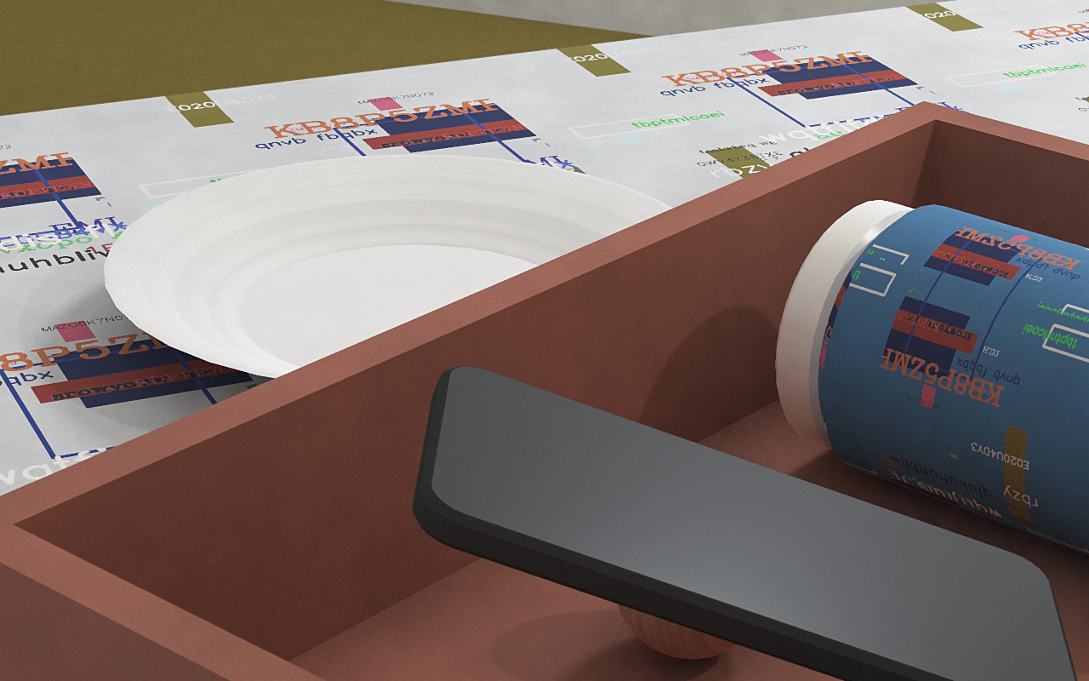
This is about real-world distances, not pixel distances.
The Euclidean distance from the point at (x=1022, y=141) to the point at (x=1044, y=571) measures 16.5 cm.
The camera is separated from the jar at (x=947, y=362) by 71.0 cm.
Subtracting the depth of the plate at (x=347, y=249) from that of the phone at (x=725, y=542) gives -35.0 cm.
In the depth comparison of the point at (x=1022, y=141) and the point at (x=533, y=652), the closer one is the point at (x=533, y=652).
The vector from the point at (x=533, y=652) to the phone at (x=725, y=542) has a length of 11.9 cm.
